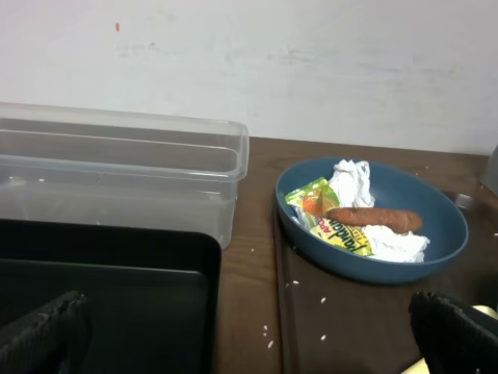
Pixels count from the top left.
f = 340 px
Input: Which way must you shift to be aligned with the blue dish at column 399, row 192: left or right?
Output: right
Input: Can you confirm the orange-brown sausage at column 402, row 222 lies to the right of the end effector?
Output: Yes.
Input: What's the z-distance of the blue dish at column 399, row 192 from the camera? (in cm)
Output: 42.3
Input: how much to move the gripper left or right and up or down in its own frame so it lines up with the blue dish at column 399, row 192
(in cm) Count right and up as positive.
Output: (18.9, -11.9)
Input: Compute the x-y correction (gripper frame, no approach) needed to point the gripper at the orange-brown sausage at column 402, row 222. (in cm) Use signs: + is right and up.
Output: (17.0, -12.6)
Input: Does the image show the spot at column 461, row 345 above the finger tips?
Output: No.
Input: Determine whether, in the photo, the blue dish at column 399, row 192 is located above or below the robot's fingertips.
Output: Above.
